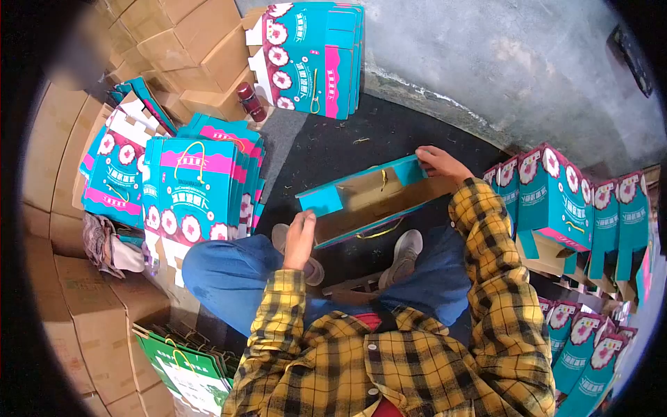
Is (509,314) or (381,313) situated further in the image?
(381,313)

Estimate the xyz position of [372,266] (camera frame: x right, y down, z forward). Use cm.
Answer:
(8.6, 21.9, 77.0)

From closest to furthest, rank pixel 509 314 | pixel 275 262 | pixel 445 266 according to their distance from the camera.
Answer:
pixel 509 314, pixel 445 266, pixel 275 262

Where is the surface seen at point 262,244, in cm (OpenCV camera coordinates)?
(-22.9, 9.8, 52.6)

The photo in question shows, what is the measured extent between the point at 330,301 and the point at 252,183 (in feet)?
1.812

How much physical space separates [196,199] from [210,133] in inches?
15.54

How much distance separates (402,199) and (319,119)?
493 mm

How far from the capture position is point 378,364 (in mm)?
222

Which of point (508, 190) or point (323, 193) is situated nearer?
point (323, 193)

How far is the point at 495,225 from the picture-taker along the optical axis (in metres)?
0.311

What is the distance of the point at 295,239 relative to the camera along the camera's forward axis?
408 mm

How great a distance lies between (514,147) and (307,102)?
1.010 meters

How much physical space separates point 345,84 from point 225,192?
1.850ft

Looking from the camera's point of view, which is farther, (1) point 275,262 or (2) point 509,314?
(1) point 275,262

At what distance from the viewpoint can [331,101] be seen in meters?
0.792

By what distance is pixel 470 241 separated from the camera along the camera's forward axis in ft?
1.108

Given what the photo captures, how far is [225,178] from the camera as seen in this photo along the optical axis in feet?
1.790

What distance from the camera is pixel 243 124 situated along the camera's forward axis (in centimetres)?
78.4

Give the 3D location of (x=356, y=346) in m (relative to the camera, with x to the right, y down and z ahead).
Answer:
(0.011, 0.208, 0.271)

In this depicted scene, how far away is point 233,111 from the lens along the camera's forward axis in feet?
2.575

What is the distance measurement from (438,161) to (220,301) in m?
0.526

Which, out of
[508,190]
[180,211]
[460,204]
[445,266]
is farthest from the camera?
[508,190]

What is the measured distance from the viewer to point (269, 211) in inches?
30.72
